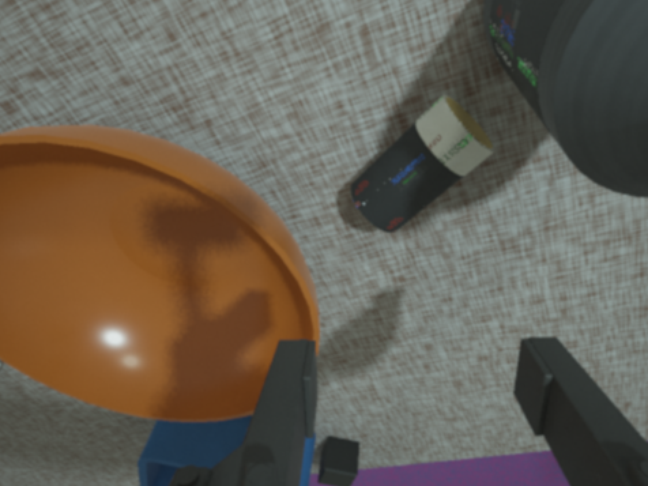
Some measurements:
The bottle sits 3.2 inches from the camera.
The fingertips would draw level with the cube after a forward move of 6.4 inches.
For the fingers to line up with the bottle, the hand should shift 1.2 inches right.
From the end effector fingertips to the battery it is 3.3 inches.
The jaws are nearer to one of the spot at <490, 244> and the bowl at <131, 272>, namely the spot at <490, 244>.
In the photo, the spot at <249, 53> is found to the left of the gripper.
